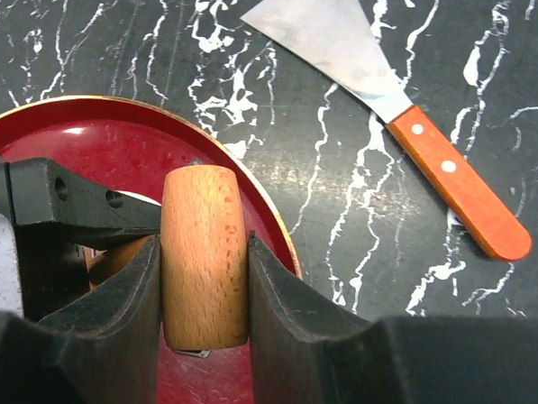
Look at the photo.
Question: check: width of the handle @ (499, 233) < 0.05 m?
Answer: yes

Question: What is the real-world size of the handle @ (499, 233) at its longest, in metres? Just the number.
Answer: 0.114

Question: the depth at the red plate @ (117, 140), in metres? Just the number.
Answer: 0.285

